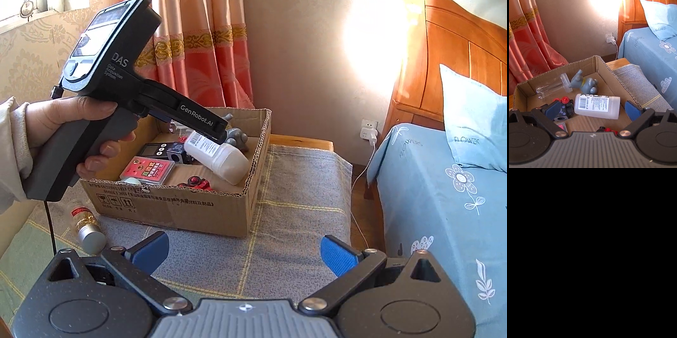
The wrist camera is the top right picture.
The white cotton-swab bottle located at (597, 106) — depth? 7.7 in
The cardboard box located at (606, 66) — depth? 10.7 in
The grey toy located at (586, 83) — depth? 10.0 in
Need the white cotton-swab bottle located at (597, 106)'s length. 3.3 in
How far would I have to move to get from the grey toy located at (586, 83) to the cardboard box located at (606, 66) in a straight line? 2.6 in
